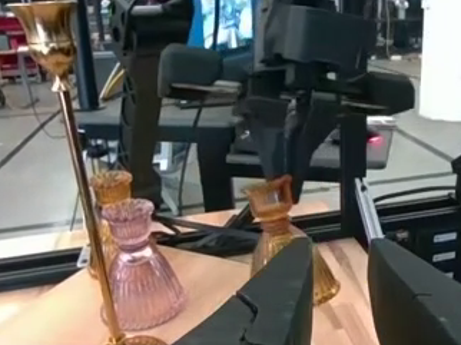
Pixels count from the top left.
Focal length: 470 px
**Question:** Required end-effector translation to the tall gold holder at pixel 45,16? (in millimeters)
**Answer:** 139 mm to the left / 52 mm up / 148 mm forward

